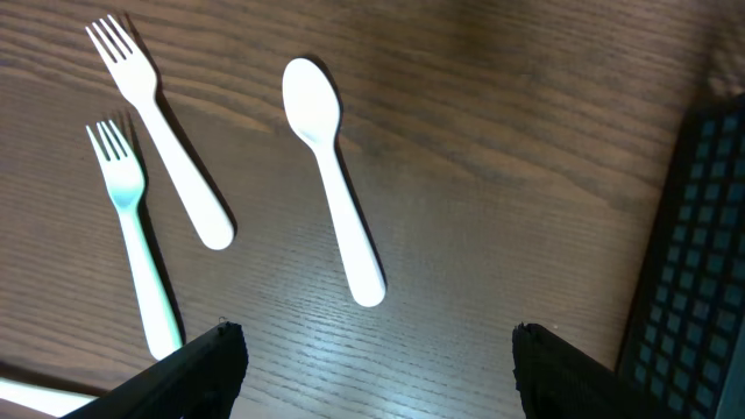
(1) Gust hitting the white fork at (x=125, y=59) on its outward-facing side: would it move right or left in the photo?
Solution: Right.
(2) Is pulling the white fork at (x=125, y=59) to the right in the photo a way to move it away from the white spoon at (x=311, y=103)?
Solution: No.
